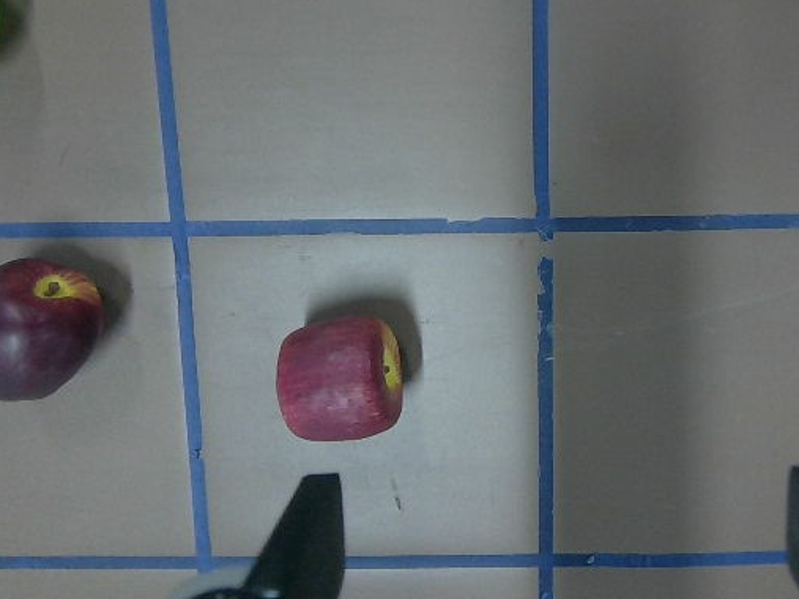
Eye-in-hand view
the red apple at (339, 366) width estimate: 7.2 centimeters
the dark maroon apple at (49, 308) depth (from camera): 43.7 centimeters
